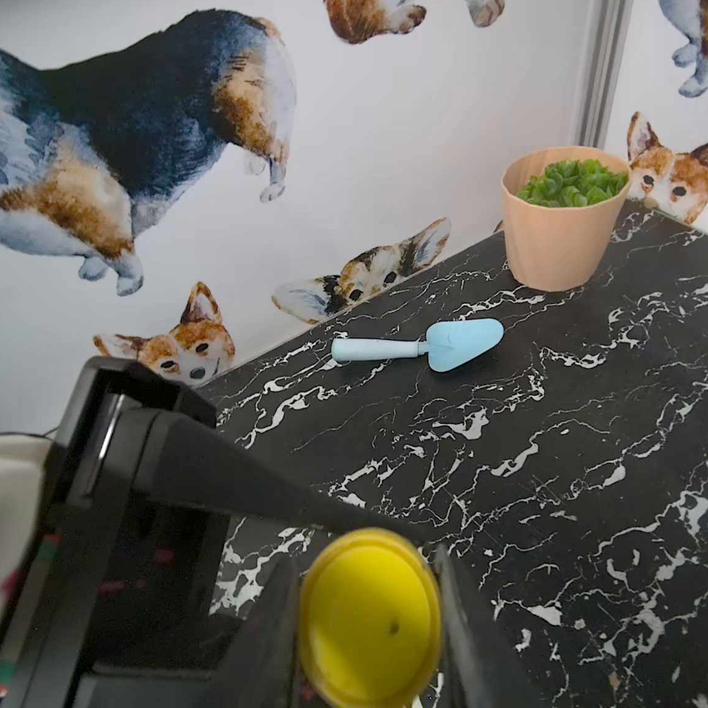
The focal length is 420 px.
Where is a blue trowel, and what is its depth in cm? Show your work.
Pixel: (456, 341)
Endpoints: (340, 362), (502, 337)
Apparent size = √((502 − 340)² + (362 − 337)²) = 164 px
Physical size ≈ 18.6 cm
Distance from the camera = focal length × physical size / apparent size = 420 × 18.6 / 164 = 47.6 cm
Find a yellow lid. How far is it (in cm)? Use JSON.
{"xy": [370, 629], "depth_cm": 8.2}
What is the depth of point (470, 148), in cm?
56.7
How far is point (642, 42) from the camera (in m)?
0.529
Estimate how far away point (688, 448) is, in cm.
36.4
